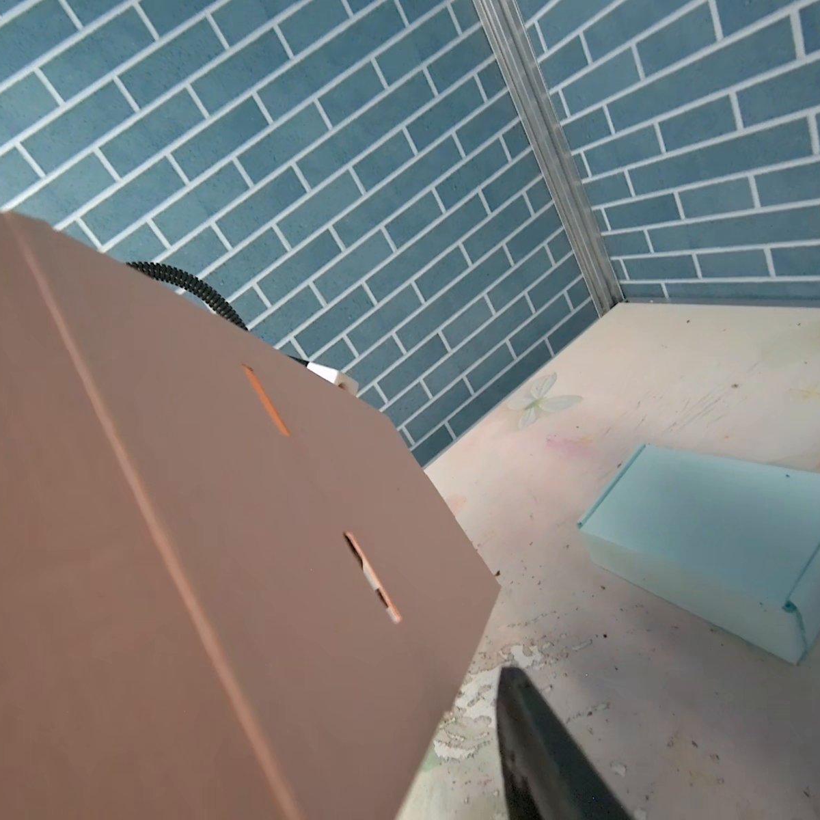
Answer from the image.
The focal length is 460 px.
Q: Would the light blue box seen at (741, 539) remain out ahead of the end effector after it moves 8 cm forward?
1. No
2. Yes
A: 2.
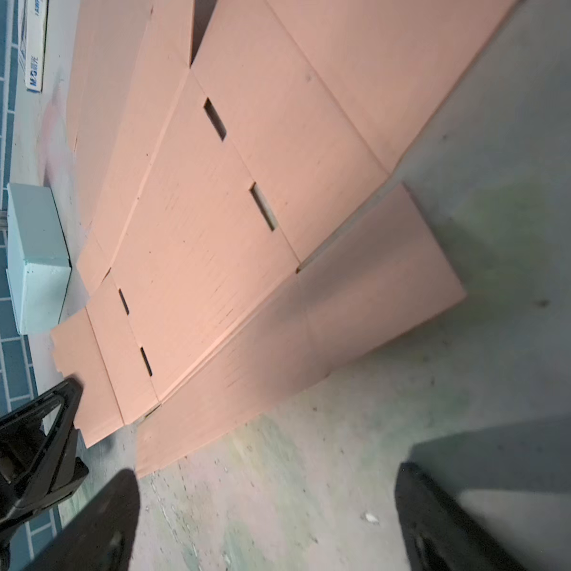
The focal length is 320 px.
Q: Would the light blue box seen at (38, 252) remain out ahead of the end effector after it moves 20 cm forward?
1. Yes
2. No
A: 1.
